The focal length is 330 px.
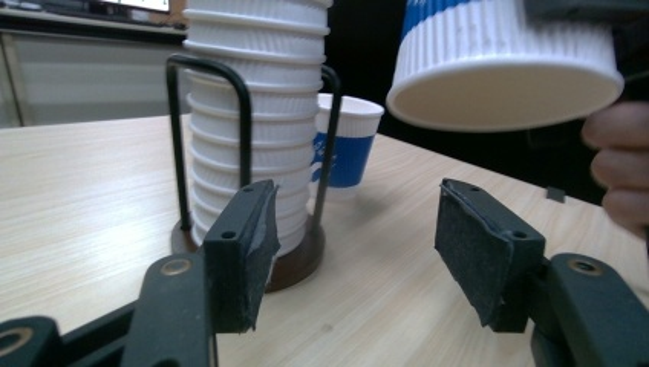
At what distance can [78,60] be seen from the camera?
130.3cm

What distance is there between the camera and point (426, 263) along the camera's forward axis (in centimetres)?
25.2

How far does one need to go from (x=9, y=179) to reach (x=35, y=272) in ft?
0.487

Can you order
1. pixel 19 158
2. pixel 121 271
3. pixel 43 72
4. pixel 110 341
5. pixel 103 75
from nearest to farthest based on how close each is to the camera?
pixel 110 341 < pixel 121 271 < pixel 19 158 < pixel 43 72 < pixel 103 75

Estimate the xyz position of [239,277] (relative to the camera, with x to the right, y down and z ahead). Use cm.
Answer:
(-1.9, 2.1, 7.3)

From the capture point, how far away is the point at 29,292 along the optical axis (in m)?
0.178

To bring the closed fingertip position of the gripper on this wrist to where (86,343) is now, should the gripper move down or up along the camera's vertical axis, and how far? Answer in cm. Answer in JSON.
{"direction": "down", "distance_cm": 2.1}

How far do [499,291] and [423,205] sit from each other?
0.280 metres

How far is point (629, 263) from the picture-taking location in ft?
0.956

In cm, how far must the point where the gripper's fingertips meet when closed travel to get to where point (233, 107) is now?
9.1

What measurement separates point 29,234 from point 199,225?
121 mm

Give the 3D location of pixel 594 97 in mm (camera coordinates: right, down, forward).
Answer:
(90, -29, 110)

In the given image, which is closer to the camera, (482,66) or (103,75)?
(482,66)

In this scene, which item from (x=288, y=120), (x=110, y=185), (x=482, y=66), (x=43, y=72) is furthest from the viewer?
(x=43, y=72)

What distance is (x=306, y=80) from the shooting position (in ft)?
0.587

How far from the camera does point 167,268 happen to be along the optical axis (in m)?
0.068

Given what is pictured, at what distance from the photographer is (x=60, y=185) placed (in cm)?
28.5

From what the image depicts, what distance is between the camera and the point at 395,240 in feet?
0.900

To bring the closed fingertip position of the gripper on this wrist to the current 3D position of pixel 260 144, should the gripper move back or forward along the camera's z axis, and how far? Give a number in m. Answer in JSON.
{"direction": "forward", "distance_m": 0.063}

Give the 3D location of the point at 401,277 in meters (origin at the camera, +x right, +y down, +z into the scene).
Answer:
(0.054, 0.066, 0.233)

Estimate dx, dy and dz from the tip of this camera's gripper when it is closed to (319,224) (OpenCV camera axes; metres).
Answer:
(-0.014, 0.022, 0.129)

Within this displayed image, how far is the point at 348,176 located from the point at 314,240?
9.0 centimetres

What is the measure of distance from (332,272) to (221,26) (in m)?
0.162

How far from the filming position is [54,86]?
50.30 inches

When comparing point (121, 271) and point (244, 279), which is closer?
point (244, 279)

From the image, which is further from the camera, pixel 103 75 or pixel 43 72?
pixel 103 75

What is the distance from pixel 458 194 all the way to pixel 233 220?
6.1cm
